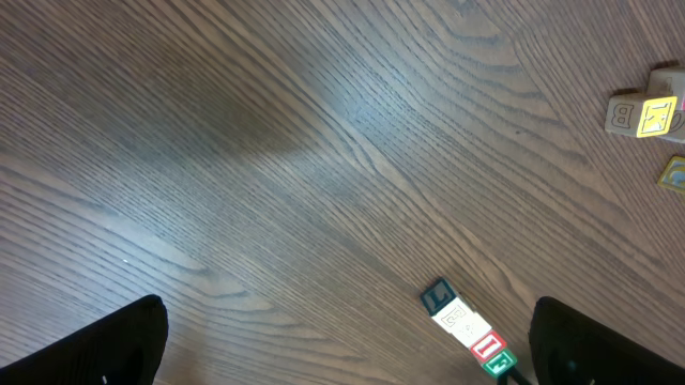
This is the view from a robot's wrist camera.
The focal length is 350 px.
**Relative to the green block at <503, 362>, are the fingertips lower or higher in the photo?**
higher

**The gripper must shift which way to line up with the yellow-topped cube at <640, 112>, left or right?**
right

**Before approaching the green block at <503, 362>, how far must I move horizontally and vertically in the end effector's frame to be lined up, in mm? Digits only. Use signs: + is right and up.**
(+160, -231)

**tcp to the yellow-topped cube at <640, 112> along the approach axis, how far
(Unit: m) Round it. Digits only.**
0.20

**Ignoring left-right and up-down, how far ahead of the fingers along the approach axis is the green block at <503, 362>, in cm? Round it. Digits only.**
17

